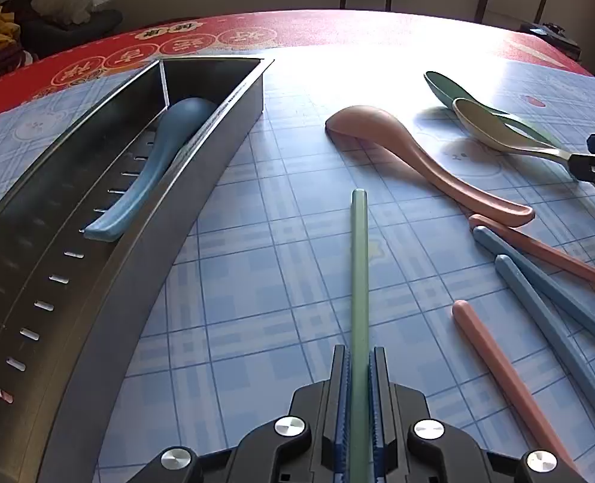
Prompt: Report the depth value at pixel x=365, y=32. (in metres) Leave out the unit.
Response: 0.417

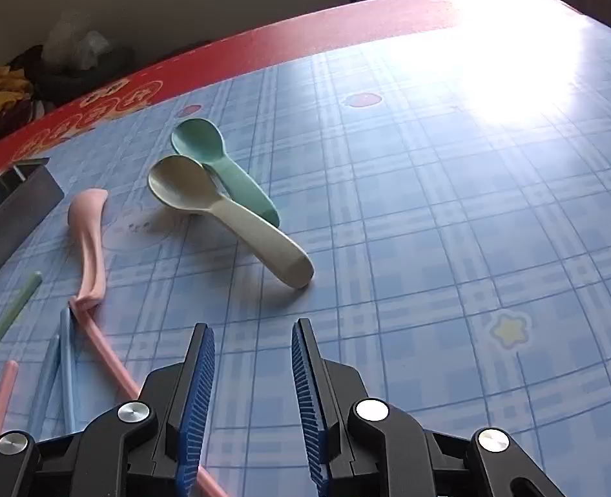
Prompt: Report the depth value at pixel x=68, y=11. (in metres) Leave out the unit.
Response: 0.899

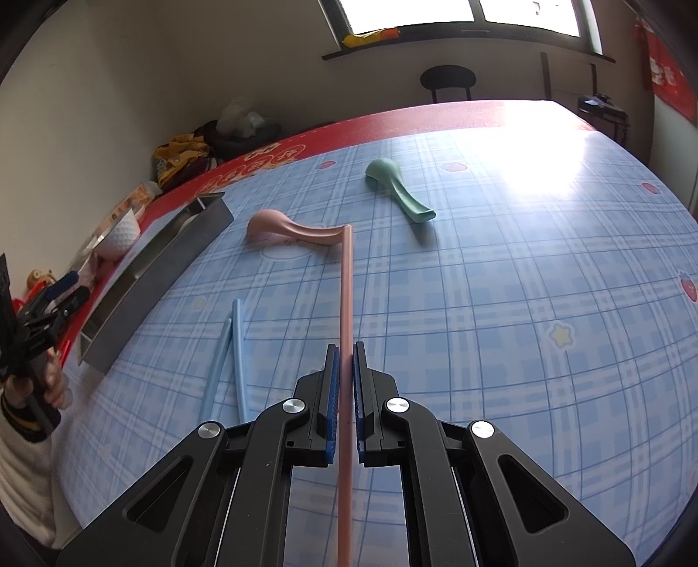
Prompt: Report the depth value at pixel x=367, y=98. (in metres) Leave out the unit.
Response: 1.010

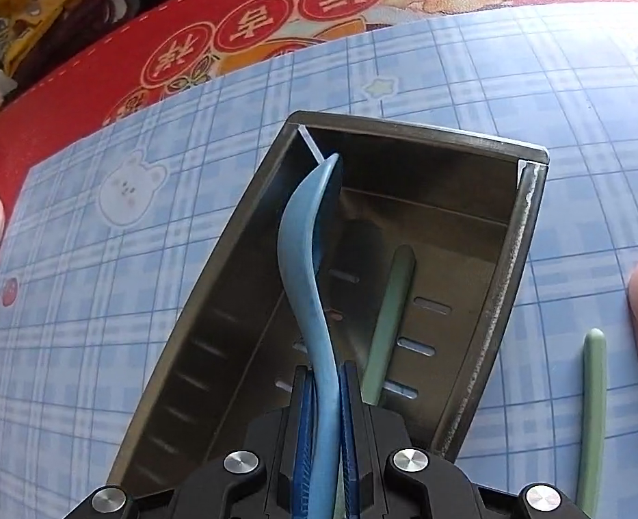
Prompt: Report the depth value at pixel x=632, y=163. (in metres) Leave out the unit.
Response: 0.139

